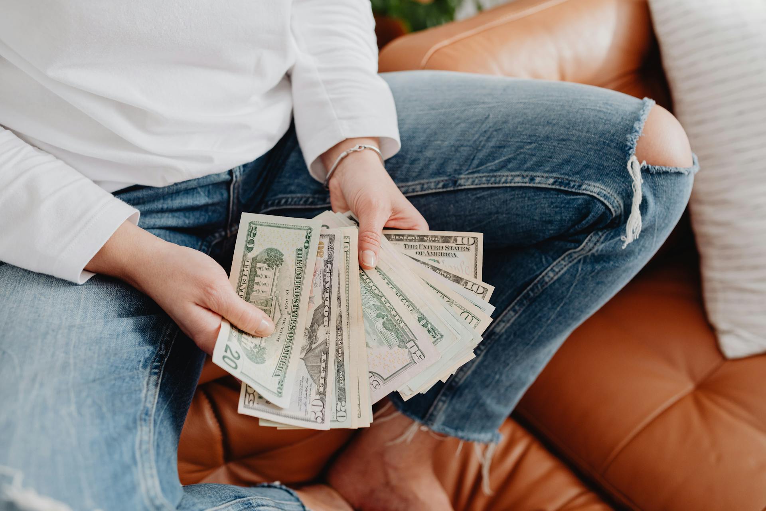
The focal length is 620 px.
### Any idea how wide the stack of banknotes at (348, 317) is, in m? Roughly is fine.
Roughly 0.22 m.

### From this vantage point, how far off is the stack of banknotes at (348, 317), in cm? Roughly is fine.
49 cm from the camera.

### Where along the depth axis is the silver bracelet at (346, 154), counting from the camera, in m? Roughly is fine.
Close to 0.54 m.

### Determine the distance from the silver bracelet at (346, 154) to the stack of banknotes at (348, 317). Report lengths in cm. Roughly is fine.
Estimated: 14 cm.

